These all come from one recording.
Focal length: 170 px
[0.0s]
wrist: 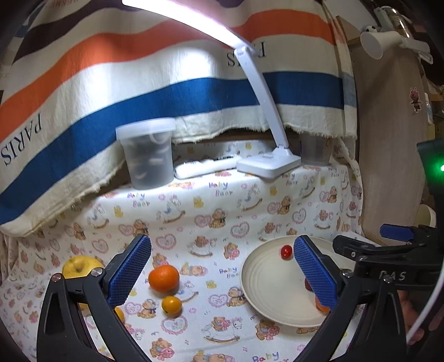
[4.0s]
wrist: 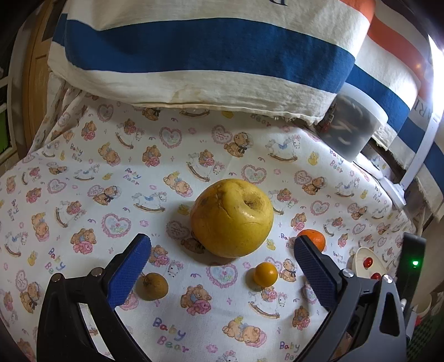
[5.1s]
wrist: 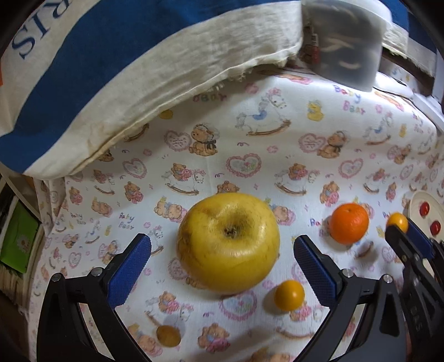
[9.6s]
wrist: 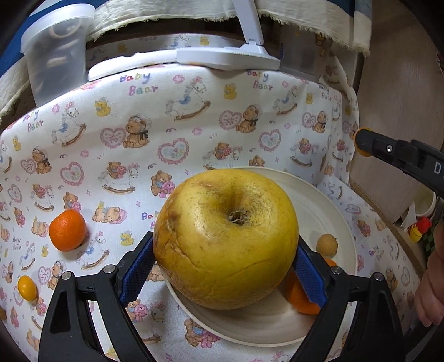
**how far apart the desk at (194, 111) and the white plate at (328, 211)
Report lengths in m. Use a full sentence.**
A straight line from the desk at (194, 111) to the white plate at (328, 211) would be 0.192 metres long.

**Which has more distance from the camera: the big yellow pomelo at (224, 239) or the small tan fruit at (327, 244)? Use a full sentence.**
In terms of distance to the camera, between the small tan fruit at (327, 244) and the big yellow pomelo at (224, 239) the larger belongs to the small tan fruit.

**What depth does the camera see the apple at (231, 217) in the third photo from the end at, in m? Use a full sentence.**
From where the picture was taken, the apple at (231, 217) in the third photo from the end is about 0.151 metres away.

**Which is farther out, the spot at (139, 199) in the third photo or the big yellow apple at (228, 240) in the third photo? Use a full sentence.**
When the spot at (139, 199) in the third photo and the big yellow apple at (228, 240) in the third photo are compared by camera distance, the farther is the spot at (139, 199) in the third photo.

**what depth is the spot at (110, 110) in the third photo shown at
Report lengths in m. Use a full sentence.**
The estimated depth of the spot at (110, 110) in the third photo shown from the camera is 0.095 metres.

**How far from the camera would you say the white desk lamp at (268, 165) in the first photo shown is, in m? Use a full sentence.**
The estimated depth of the white desk lamp at (268, 165) in the first photo shown from the camera is 0.281 metres.

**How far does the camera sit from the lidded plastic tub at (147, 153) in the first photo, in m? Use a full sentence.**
The lidded plastic tub at (147, 153) in the first photo lies at roughly 0.241 metres from the camera.

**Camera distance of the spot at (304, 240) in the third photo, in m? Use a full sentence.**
The scene depth at the spot at (304, 240) in the third photo is 0.097 metres.

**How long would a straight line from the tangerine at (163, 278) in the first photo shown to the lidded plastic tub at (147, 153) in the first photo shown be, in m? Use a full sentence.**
In the real scene, the tangerine at (163, 278) in the first photo shown and the lidded plastic tub at (147, 153) in the first photo shown are separated by 0.189 metres, point to point.

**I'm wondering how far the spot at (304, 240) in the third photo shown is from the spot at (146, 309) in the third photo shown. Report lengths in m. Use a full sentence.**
The straight-line distance between the spot at (146, 309) in the third photo shown and the spot at (304, 240) in the third photo shown is 0.170 metres.

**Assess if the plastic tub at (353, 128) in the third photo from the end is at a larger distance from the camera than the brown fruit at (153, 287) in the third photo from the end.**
Yes.

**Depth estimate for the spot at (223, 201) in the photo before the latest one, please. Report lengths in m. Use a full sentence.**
Along the camera's viewing axis, the spot at (223, 201) in the photo before the latest one is 0.128 metres out.

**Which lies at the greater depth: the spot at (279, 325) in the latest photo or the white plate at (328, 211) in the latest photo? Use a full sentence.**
Of the spot at (279, 325) in the latest photo and the white plate at (328, 211) in the latest photo, the one with the larger depth is the white plate at (328, 211) in the latest photo.

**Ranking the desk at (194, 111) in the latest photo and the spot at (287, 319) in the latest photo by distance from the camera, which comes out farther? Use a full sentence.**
Comparing the spot at (287, 319) in the latest photo and the desk at (194, 111) in the latest photo, the more distant object is the desk at (194, 111) in the latest photo.

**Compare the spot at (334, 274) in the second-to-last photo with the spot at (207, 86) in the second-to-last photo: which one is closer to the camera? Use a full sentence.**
Comparing how far the spot at (334, 274) in the second-to-last photo and the spot at (207, 86) in the second-to-last photo are from the camera, the nearer is the spot at (334, 274) in the second-to-last photo.

